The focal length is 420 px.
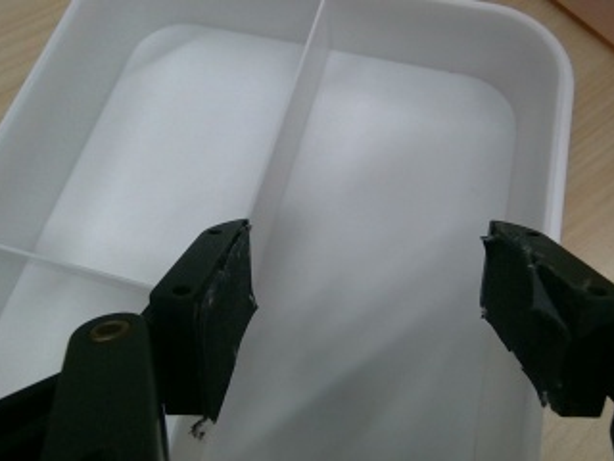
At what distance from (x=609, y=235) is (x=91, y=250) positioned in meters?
0.170

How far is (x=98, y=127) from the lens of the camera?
15.7 centimetres

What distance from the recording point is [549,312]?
2.78 inches

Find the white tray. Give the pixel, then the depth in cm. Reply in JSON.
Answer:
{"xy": [542, 87], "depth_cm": 13.0}

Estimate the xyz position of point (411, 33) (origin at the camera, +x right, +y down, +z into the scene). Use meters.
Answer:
(0.037, -0.070, 0.146)

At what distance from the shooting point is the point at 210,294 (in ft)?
0.239

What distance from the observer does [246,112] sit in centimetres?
15.4

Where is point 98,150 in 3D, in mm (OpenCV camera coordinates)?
(-74, -29, 154)

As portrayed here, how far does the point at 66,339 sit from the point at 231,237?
0.263 feet

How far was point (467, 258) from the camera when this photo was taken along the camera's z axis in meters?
0.130

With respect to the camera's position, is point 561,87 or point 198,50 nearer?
point 561,87

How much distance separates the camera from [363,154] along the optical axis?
145 millimetres

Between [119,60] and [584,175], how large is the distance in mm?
174

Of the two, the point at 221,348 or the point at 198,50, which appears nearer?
the point at 221,348

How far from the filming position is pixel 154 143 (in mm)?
153

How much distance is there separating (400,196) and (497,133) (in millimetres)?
43

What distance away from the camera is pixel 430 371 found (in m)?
0.121

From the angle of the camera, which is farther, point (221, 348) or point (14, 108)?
point (14, 108)
